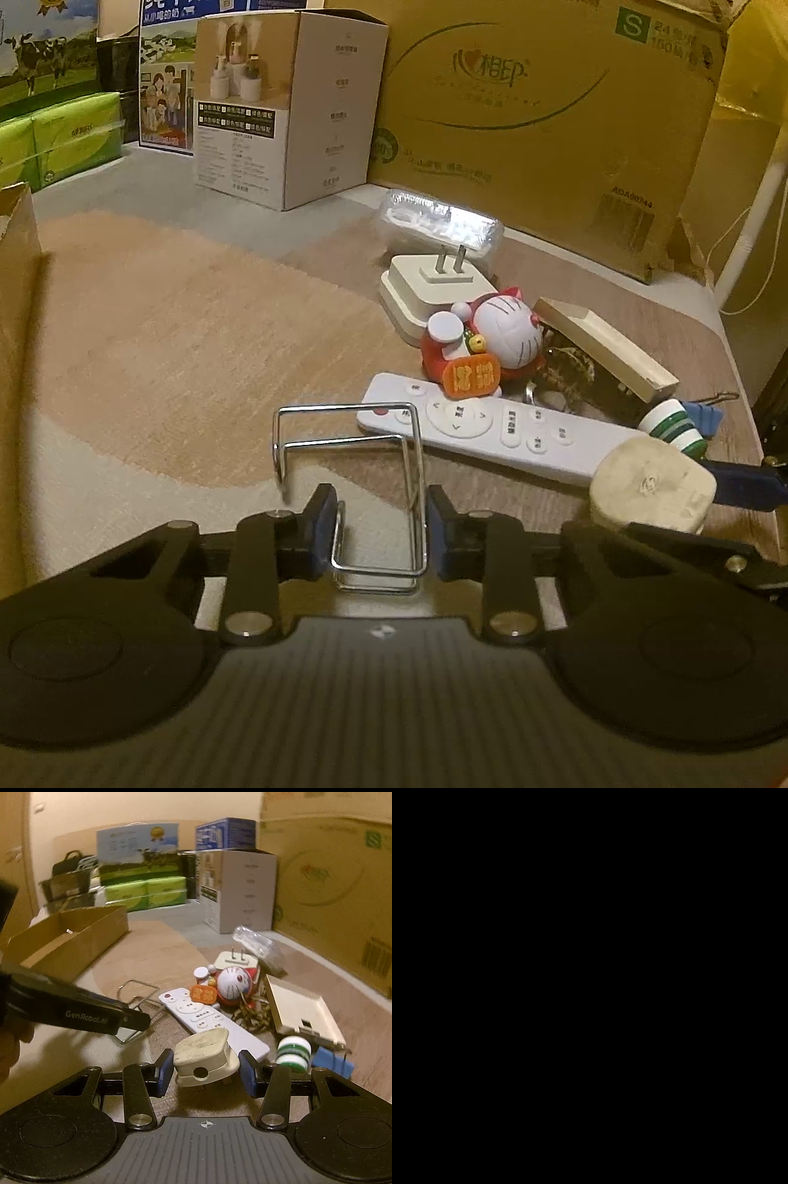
Which is closer: the spot at (340, 872), the white plug @ (204, 1057)? The white plug @ (204, 1057).
In terms of distance from the camera, by what margin does the spot at (224, 809) exceed the spot at (300, 966)? 1.106 metres.
how far away is the spot at (193, 839) from the camera in this shot 1.639 metres.
The spot at (192, 1000) is how far from the camera? 0.251 metres.
